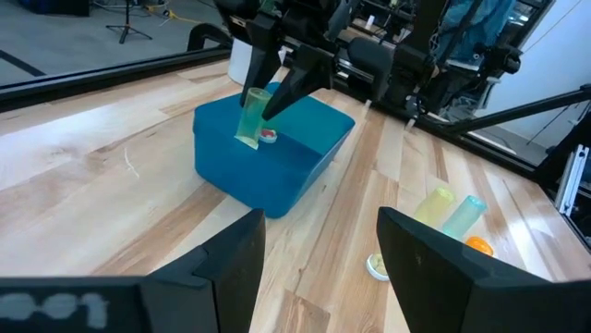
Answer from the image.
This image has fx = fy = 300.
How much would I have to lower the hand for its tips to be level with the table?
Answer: The tips are 13.4 centimeters up.
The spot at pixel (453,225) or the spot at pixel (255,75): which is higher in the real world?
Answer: It's the spot at pixel (255,75).
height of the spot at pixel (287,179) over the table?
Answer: It's 5.7 centimeters up.
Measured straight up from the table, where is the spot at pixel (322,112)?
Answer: Its height is 5.6 centimeters.
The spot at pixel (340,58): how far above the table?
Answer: Its height is 14.7 centimeters.
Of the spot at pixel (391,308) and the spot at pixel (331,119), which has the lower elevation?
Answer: It's the spot at pixel (391,308).
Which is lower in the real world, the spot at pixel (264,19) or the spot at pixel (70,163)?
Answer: It's the spot at pixel (70,163).
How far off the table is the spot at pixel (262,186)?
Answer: It's 3.5 centimeters up.
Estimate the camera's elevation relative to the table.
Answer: The camera is at 20.5 centimeters.
